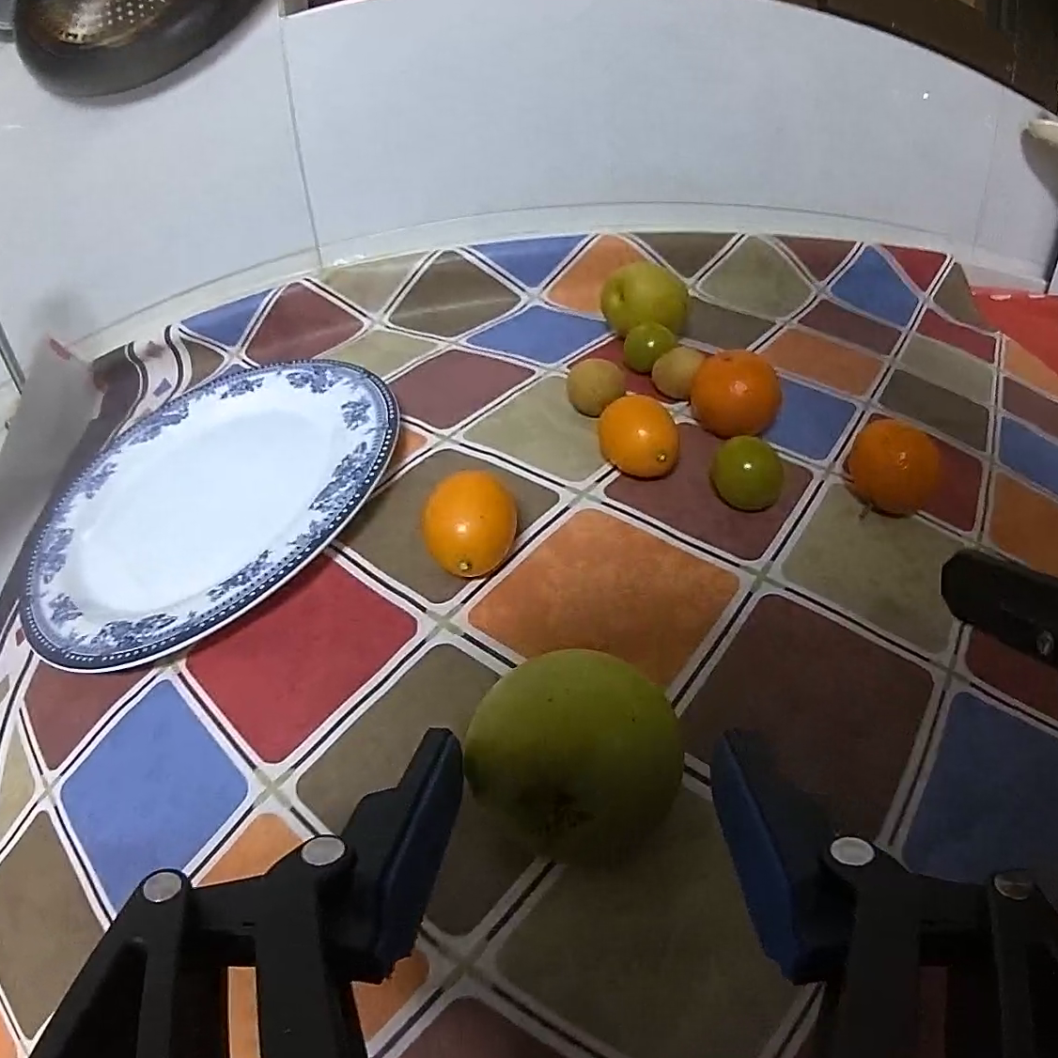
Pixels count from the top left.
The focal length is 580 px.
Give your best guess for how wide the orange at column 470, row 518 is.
3.3 centimeters
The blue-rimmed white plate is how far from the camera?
23.6 centimeters
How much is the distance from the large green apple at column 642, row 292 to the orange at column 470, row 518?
18.5 centimeters
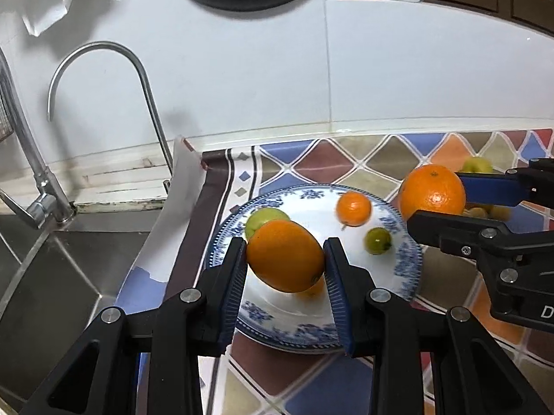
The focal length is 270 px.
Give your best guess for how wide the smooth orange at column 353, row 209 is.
3.9 centimeters
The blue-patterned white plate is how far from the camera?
20.6 centimeters
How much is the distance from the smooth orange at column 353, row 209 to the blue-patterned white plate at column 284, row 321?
13.7 centimeters
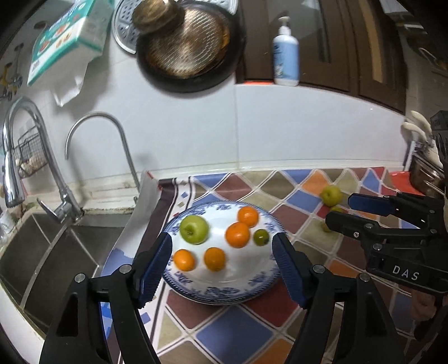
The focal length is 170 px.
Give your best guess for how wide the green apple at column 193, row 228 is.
4.8 centimeters
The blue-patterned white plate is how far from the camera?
23.0 centimeters
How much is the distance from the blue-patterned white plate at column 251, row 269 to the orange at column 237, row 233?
6.1 centimeters
